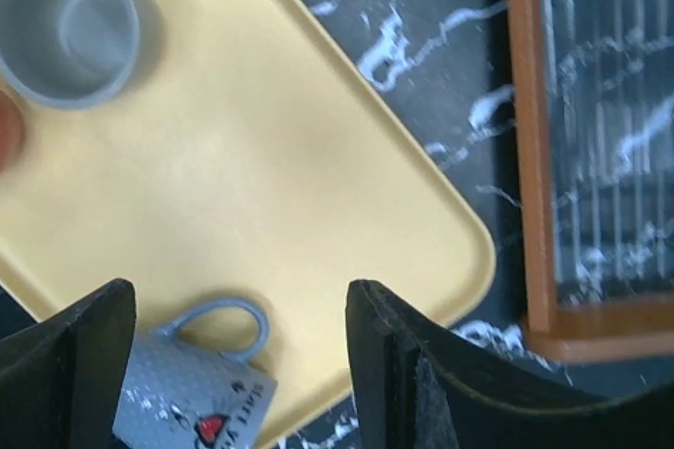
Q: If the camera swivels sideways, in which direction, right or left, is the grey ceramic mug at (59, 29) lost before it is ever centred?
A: Right
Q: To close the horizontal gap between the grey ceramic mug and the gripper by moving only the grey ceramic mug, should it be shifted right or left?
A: Right
